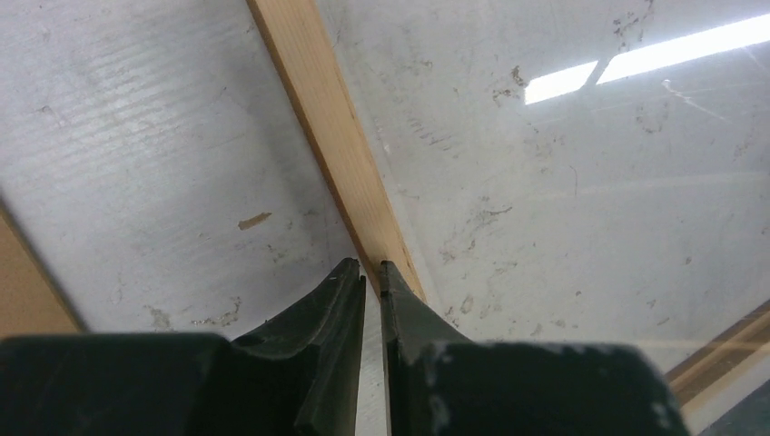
In the pointing direction, the distance still to close between the jaws and the rail near [327, 118] is 2.7 centimetres.
Laterally, the rail near [327, 118] lies away from the gripper tips by 1.4 centimetres to the left.
